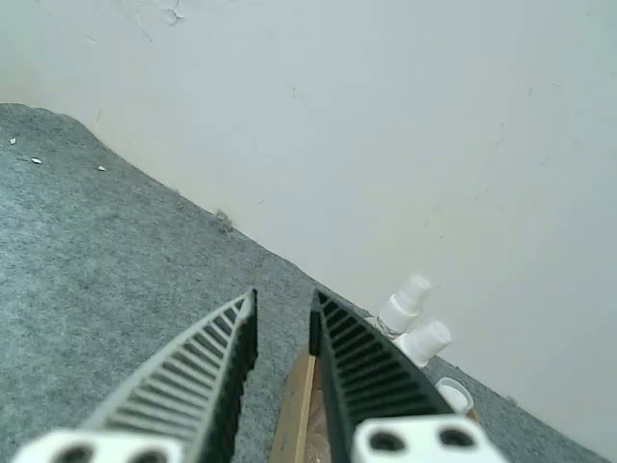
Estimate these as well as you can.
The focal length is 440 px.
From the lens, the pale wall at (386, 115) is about 19 inches away.
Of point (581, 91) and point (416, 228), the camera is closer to point (581, 91).
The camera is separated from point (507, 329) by 21 inches.
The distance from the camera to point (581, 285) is 19 inches.
